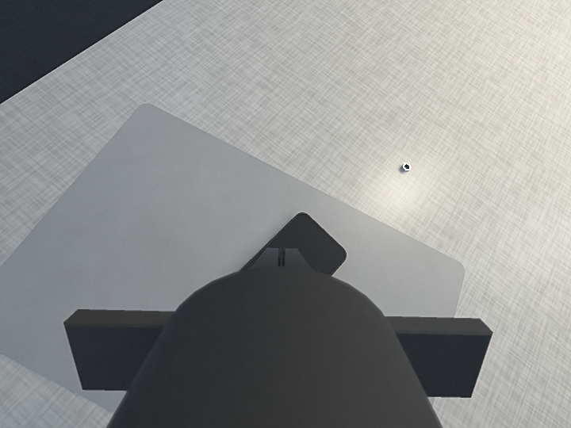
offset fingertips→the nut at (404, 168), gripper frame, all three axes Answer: Travel 14.3 cm right, 0.3 cm up and 21.3 cm forward.
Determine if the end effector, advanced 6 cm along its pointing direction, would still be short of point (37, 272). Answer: yes
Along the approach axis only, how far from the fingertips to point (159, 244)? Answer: 12.8 cm along the approach axis.
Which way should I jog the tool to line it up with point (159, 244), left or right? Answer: Left, I think.
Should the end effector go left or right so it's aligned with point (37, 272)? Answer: Should be left.
